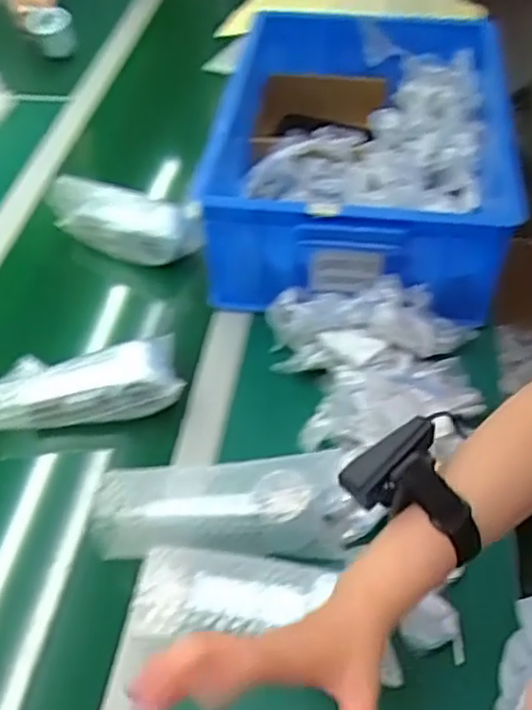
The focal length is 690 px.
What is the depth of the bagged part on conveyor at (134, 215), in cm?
92.2
